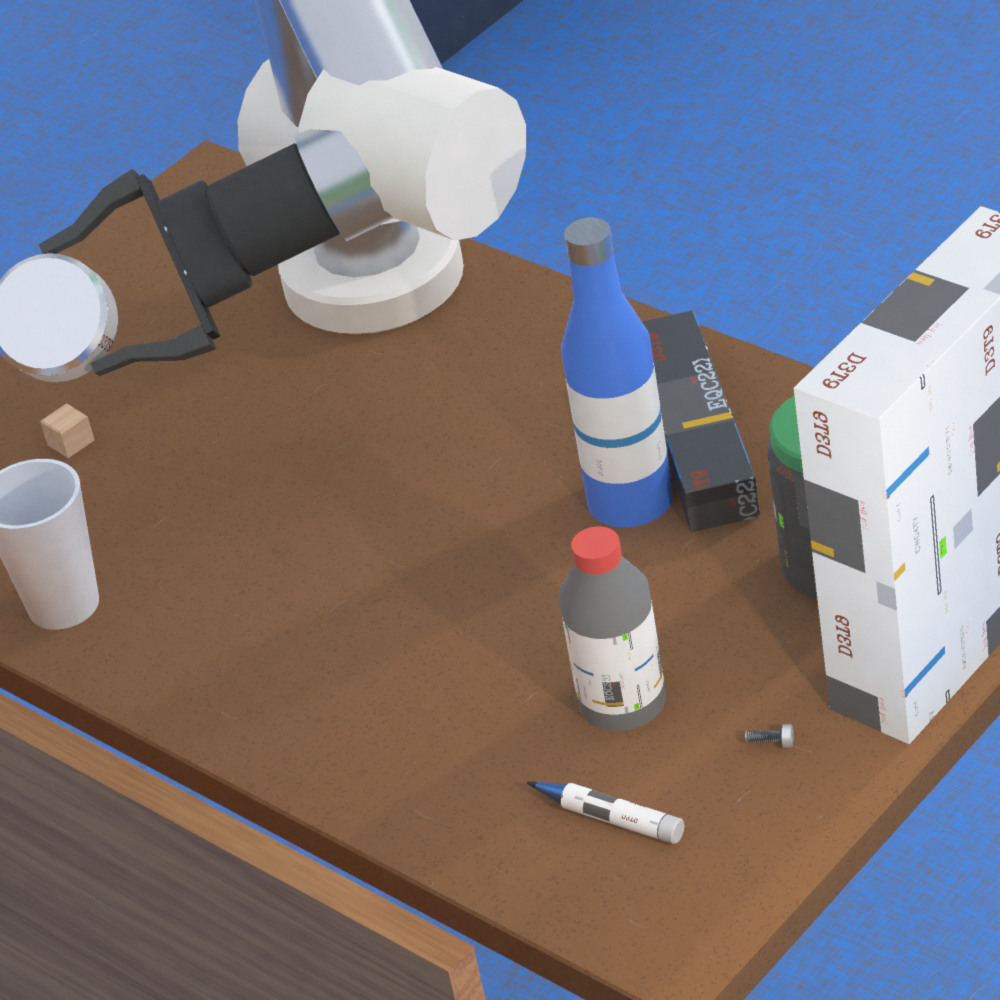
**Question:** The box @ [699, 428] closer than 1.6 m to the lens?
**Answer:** no

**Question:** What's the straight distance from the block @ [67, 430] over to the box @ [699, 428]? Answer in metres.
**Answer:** 0.47

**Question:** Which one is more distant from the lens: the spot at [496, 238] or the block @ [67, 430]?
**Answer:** spot at [496, 238]

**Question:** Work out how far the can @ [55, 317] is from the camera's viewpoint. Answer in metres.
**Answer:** 2.19

